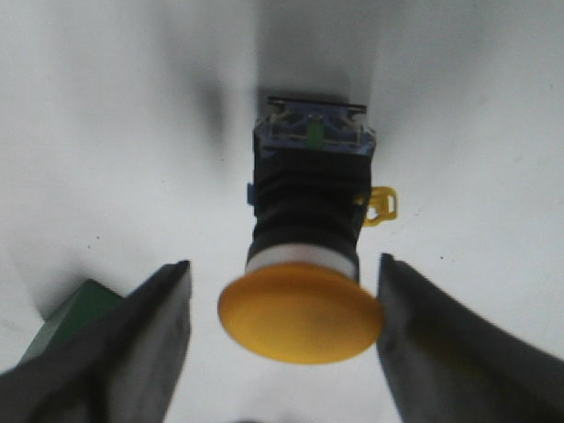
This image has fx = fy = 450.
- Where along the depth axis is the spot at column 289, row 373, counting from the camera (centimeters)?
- 24.3 cm
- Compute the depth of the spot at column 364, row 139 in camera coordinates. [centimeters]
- 12.8 cm
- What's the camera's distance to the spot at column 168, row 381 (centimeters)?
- 10.4 cm
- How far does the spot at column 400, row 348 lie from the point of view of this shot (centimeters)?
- 10.0 cm
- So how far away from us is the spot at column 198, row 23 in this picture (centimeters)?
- 13.6 cm
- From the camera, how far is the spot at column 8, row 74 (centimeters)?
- 15.4 cm
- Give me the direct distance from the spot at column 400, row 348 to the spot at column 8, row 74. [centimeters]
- 15.2 cm
